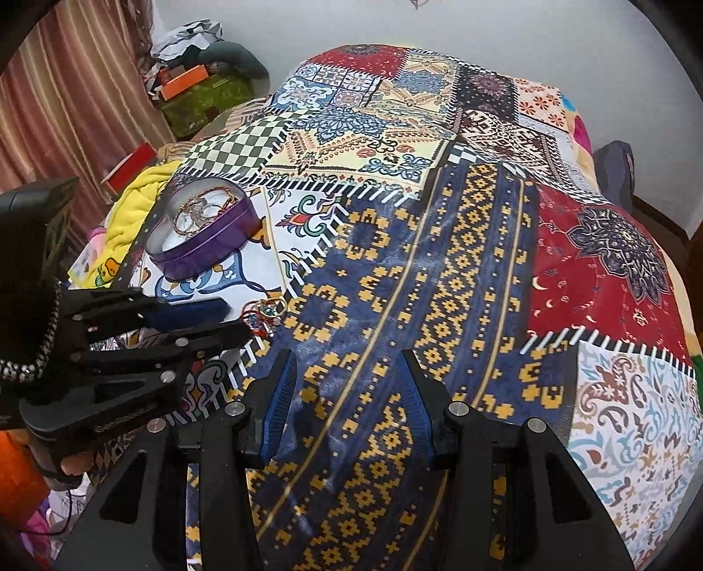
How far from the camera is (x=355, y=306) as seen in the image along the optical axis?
0.544ft

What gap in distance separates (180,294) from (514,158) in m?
0.47

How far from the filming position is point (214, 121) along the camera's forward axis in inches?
36.62

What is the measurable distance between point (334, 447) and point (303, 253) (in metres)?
0.13

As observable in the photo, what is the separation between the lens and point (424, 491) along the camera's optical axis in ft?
0.33

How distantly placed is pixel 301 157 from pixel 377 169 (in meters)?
0.08

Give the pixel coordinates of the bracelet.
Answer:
(264, 312)

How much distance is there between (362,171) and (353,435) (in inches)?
7.46

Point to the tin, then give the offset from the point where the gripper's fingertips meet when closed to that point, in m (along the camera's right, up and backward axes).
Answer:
(202, 233), offset (-0.105, 0.079, -0.050)

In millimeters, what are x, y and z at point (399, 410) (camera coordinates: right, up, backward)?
(30, -64, -133)

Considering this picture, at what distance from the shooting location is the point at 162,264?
181 mm

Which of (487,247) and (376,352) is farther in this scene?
(487,247)

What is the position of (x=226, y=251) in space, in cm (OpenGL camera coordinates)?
(-9.3, 3.1, -20.2)

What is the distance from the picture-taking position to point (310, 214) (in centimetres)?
21.8

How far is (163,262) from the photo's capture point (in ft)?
0.58

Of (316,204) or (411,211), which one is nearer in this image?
(411,211)

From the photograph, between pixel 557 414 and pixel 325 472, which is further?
pixel 325 472

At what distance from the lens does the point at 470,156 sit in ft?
0.71

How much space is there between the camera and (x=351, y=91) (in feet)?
1.59
